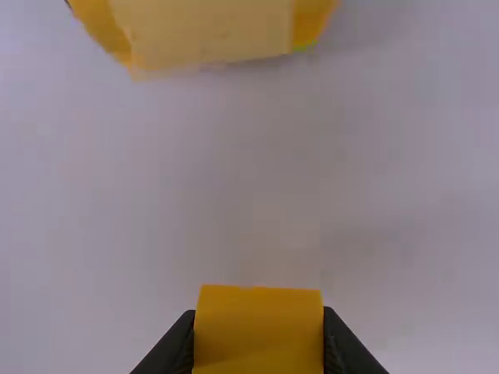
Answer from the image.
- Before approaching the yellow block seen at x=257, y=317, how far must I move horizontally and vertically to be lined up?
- Right by 0.0 centimeters; up by 1.2 centimeters
